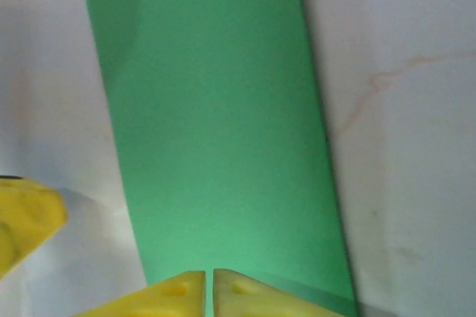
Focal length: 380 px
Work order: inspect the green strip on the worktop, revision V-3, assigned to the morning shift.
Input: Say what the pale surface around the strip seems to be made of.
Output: It looks like marble or a similar veined stone.
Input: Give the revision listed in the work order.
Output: The revision listed is V-3.
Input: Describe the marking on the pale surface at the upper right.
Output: A thin, jagged reddish-brown line runs across it.
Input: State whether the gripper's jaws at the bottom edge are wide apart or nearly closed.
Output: Nearly closed
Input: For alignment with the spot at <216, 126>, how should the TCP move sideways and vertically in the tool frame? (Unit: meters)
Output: 0.00 to the right, 0.03 up
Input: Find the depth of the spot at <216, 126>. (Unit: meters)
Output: 0.12
